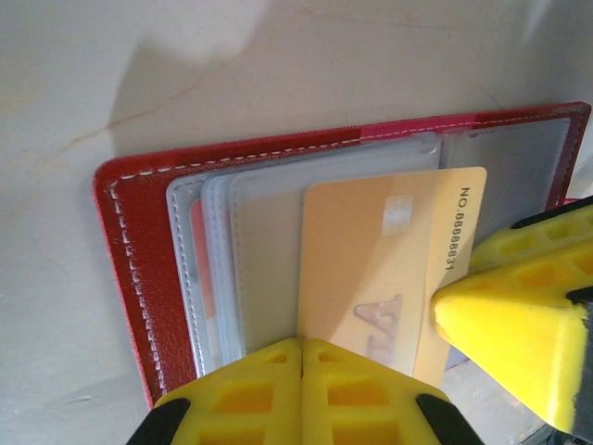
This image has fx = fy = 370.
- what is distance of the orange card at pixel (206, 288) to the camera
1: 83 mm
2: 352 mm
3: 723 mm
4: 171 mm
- 1
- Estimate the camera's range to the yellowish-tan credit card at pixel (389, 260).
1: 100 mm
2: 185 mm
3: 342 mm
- 1
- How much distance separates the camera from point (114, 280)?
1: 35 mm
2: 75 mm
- 2
